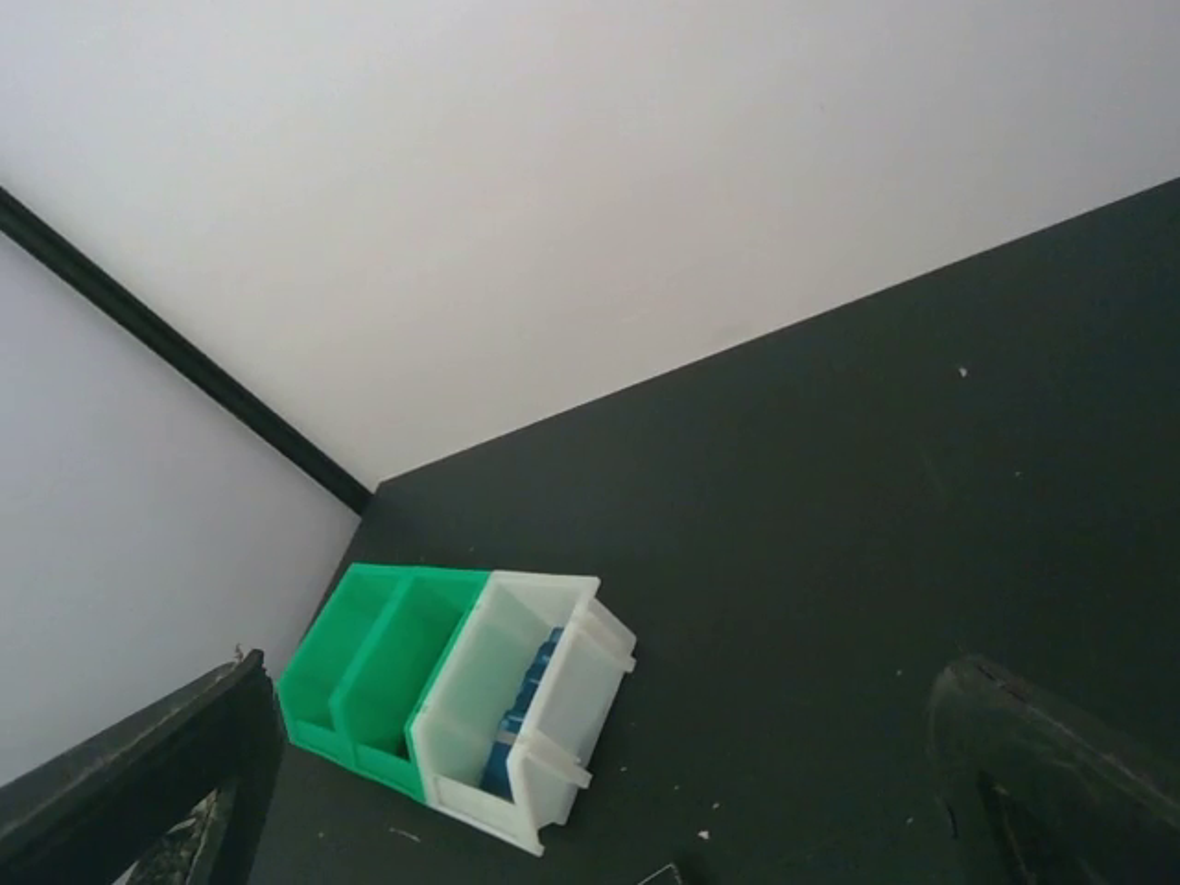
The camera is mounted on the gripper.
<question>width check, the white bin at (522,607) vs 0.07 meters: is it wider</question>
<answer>Yep</answer>
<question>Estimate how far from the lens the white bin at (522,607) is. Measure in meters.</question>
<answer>Around 0.616 meters.</answer>
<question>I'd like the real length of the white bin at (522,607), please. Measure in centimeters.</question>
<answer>About 19.5 centimeters.</answer>
